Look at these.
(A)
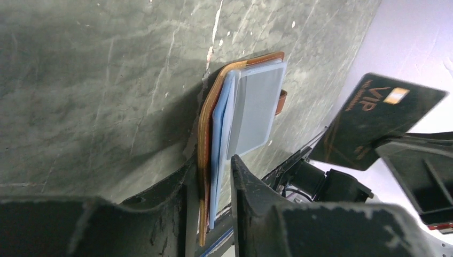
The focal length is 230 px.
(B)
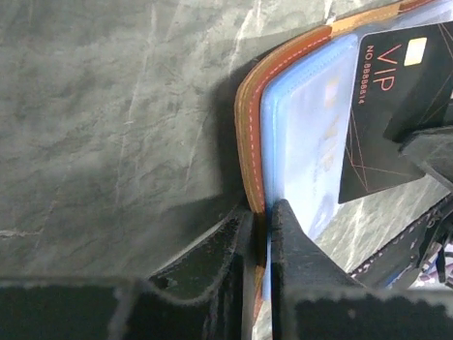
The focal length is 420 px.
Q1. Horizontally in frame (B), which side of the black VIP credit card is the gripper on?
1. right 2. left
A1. 2

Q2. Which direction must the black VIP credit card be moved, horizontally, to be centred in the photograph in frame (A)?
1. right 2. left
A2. 2

